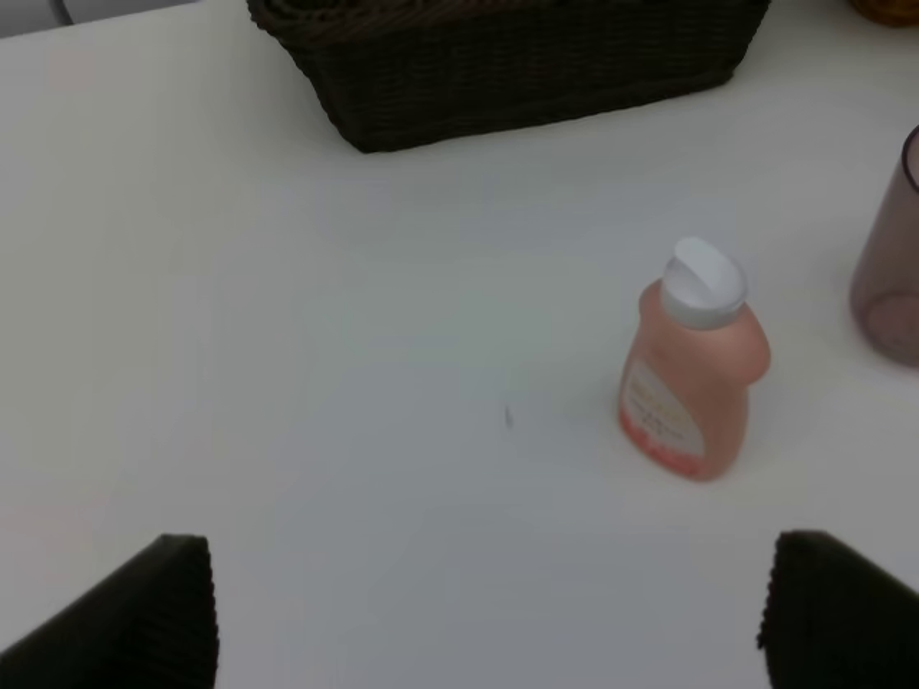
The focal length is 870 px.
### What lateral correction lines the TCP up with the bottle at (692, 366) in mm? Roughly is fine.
78 to the right

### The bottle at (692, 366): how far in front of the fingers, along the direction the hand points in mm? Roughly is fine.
181

